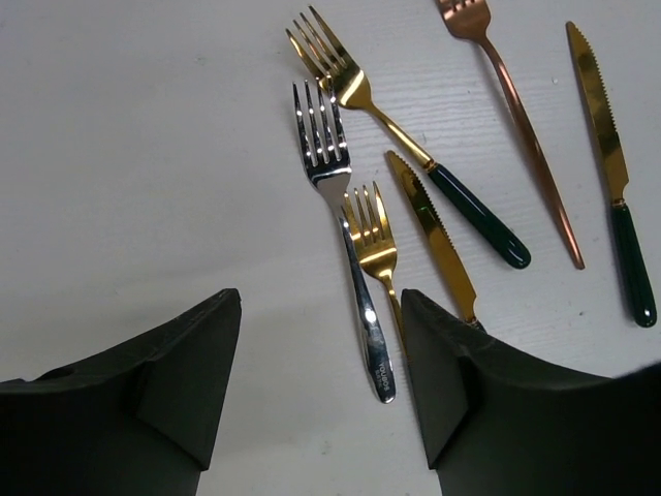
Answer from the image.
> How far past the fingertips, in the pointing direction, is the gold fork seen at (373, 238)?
76mm
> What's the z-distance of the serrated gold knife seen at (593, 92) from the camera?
244mm
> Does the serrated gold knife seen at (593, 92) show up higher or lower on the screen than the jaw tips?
Higher
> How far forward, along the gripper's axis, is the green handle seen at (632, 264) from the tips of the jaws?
72mm
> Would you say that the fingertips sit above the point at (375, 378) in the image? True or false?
True
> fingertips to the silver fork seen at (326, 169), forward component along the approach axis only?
101mm
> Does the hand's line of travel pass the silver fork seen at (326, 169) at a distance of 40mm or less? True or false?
True
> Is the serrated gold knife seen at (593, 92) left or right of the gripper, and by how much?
165mm to the right
